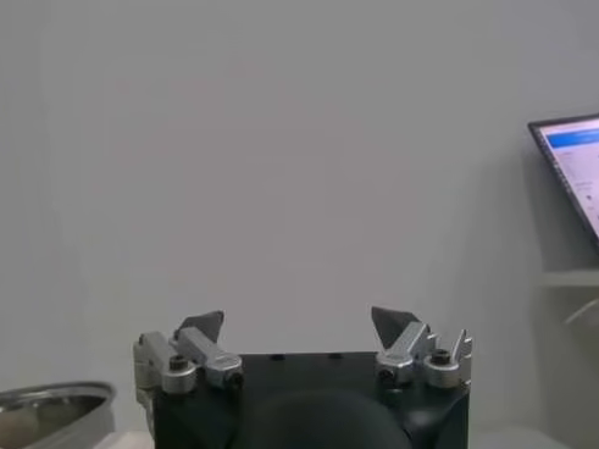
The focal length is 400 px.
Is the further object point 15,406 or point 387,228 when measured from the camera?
point 387,228

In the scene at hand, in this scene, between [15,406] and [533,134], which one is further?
[533,134]

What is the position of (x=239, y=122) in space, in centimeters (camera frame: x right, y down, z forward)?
(-9.7, -16.4, 64.8)

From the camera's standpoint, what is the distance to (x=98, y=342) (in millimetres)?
602

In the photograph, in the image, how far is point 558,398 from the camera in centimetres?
63.0

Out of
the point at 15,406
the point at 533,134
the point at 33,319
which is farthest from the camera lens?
the point at 533,134

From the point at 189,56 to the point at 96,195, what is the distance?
0.269 m

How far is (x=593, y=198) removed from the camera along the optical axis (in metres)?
0.613

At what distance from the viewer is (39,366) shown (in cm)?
59.0

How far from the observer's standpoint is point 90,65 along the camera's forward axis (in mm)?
637

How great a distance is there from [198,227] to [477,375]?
0.494 metres

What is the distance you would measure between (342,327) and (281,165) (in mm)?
273

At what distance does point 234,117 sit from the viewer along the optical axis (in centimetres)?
64.8

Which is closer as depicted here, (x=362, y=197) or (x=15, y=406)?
(x=15, y=406)

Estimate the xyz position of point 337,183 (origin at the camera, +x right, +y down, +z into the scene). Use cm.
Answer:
(6.0, -6.5, 65.0)

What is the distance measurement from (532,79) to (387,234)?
38.2cm

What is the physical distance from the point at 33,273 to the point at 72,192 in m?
0.139

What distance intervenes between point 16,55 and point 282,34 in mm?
428

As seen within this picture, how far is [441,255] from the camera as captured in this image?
2.131 ft

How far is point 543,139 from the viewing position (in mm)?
655

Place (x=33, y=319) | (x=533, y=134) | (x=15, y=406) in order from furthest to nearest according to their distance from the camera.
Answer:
(x=533, y=134), (x=33, y=319), (x=15, y=406)

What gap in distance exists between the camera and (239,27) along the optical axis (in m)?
0.663

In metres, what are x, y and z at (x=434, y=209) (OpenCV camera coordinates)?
(0.219, -0.025, 0.659)
